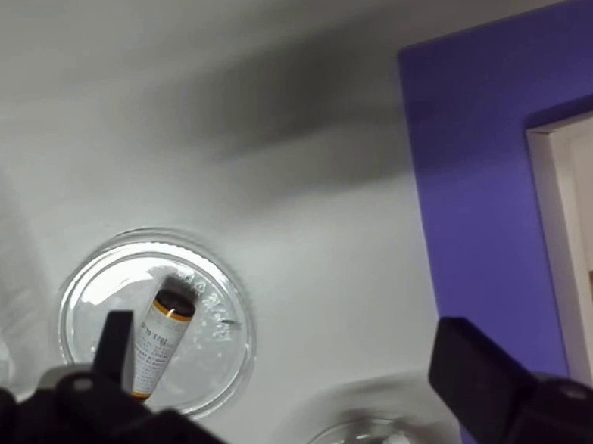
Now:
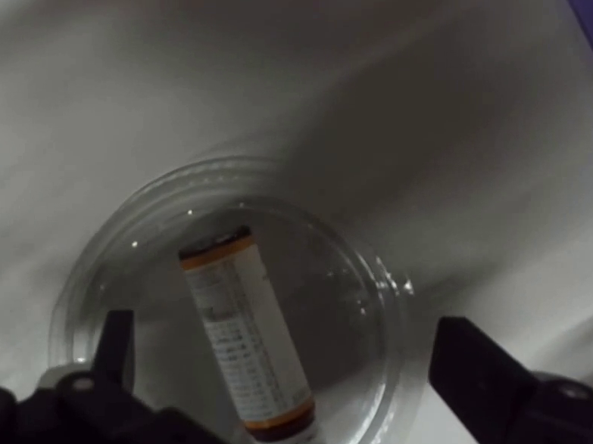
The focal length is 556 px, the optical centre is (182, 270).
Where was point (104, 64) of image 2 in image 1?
[122, 156]
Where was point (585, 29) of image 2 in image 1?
[424, 214]
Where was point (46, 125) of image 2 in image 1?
[80, 182]
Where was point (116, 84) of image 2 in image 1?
[126, 169]
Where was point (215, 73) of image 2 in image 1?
[186, 179]
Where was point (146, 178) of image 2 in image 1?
[130, 228]
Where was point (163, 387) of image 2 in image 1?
hidden
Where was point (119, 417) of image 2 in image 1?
on the gripper
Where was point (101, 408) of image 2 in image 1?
on the gripper
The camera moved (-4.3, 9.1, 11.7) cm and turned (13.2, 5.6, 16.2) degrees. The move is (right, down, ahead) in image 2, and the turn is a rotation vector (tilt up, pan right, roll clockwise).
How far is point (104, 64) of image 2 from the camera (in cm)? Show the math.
Match in image 1: (122, 156)
Lens distortion: small
Without the rotation = (122, 156) rotated by (-13.2, -5.6, -16.2) degrees = (57, 312)
Disparity in y = 312 − 64 = 248 px
Pixels from centre = 312 − 270 = 42 px
Depth = (focal length × move down − pixels from centre × move ahead) ÷ disparity = (556 × 9.1 − 42 × 11.7) ÷ 248 = (5059.6 − 491.4) ÷ 248 = 4568.2 ÷ 248 = 18.4 cm
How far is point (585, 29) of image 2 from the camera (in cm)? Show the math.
Match in image 1: (424, 214)
Lens distortion: small
Without the rotation = (424, 214) rotated by (-13.2, -5.6, -16.2) degrees = (354, 286)
Disparity in y = 286 − 29 = 257 px
Pixels from centre = 286 − 270 = 16 px
Depth = (focal length × move down − pixels from centre × move ahead) ÷ disparity = (556 × 9.1 − 16 × 11.7) ÷ 257 = (5059.6 − 187.2) ÷ 257 = 4872.4 ÷ 257 = 19.0 cm
